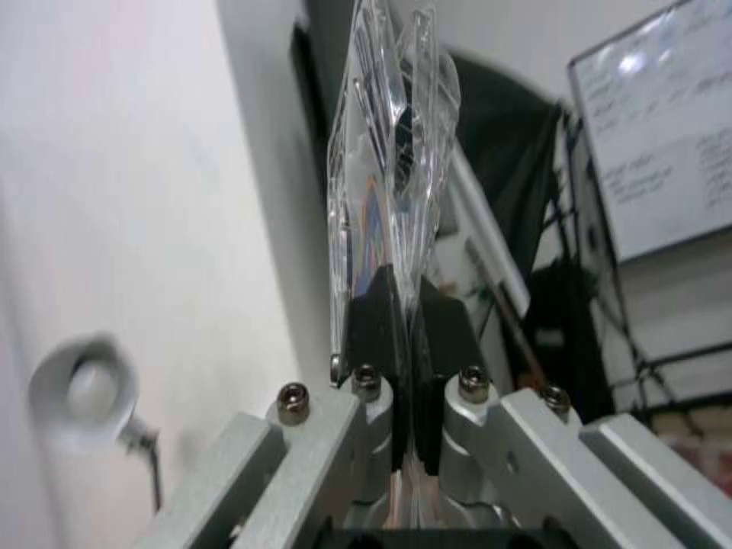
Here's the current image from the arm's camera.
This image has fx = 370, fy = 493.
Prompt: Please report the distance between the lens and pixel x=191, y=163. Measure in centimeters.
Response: 77.2 centimeters

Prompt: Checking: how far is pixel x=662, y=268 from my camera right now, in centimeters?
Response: 218.0 centimeters

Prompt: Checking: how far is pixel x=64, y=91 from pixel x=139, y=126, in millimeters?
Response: 210 millimeters

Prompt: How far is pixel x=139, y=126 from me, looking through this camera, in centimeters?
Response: 83.7 centimeters

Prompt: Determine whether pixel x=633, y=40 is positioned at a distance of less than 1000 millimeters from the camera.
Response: no

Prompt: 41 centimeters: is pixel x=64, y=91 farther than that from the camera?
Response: yes

